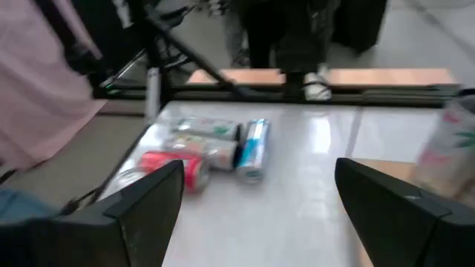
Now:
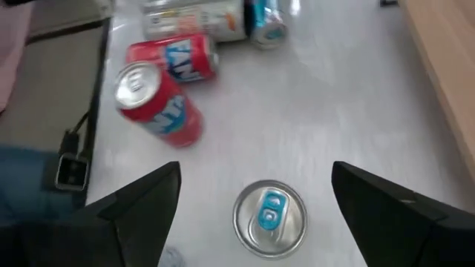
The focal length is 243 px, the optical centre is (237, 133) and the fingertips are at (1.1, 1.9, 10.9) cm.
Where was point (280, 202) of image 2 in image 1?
out of view
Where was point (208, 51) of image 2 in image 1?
[199, 172]
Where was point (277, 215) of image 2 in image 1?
out of view
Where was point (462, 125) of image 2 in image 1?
out of view
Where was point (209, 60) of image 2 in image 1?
[197, 178]
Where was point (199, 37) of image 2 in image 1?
[196, 160]
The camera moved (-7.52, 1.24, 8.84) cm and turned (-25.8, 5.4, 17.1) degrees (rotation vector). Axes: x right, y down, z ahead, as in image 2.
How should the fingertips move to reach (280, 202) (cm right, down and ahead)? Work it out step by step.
Same point in image 1: out of view, so can't triangulate
Depth by eye ≈ 16.6 cm
Right of the camera = (x − centre x) × depth / focal length = (280 − 237) × 16.6 / 243 = 2.9 cm
Down from the camera = (y − centre y) × depth / focal length = (202 − 133) × 16.6 / 243 = 4.7 cm
From the fingertips = (right, down, depth) − fingertips = (2.9, 4.7, 16.6) − (1.1, 1.9, 10.9) = (1.8, 2.8, 5.7) cm
Would the fingertips close on that exact spot? no
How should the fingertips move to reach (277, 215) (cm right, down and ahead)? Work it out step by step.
Same point in image 1: out of view, so can't triangulate
Depth by eye ≈ 16.3 cm
Right of the camera = (x − centre x) × depth / focal length = (277 − 237) × 16.3 / 243 = 2.7 cm
Down from the camera = (y − centre y) × depth / focal length = (215 − 133) × 16.3 / 243 = 5.5 cm
From the fingertips = (right, down, depth) − fingertips = (2.7, 5.5, 16.3) − (1.1, 1.9, 10.9) = (1.6, 3.6, 5.4) cm
Would the fingertips close on that exact spot? no
